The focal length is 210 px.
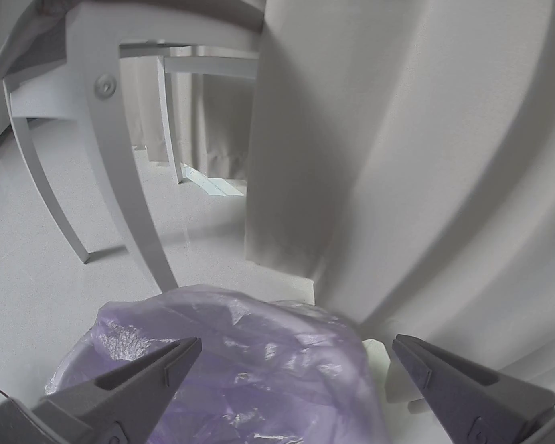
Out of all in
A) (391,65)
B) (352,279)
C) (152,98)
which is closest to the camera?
(391,65)

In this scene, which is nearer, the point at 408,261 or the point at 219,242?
the point at 408,261

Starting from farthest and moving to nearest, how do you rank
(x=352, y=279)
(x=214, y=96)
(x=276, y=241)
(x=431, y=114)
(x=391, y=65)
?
(x=214, y=96) > (x=276, y=241) > (x=352, y=279) > (x=391, y=65) > (x=431, y=114)

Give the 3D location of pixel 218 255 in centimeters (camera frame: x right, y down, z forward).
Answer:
(-13.5, 7.4, 46.1)

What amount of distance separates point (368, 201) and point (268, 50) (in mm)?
201

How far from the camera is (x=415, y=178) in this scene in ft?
0.503

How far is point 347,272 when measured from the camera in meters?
0.260

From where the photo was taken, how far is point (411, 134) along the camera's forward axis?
157 mm

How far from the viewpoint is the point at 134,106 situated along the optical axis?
70.3cm

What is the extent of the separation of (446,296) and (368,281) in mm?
96

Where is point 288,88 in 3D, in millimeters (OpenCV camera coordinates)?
(10, -148, 208)

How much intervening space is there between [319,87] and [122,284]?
48.9cm

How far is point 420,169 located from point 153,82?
2.438 feet

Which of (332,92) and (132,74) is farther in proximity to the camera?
(132,74)

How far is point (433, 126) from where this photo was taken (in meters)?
0.131

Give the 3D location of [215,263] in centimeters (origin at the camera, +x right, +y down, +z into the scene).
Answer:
(-13.8, 8.9, 44.4)

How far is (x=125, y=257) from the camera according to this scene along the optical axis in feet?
1.366

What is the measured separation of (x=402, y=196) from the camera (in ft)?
0.553

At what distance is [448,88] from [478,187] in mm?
80

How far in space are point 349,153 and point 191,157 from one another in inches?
21.38

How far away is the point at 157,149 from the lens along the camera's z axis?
66.5 centimetres

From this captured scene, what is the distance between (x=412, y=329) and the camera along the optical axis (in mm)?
228

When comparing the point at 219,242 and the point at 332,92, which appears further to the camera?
the point at 219,242
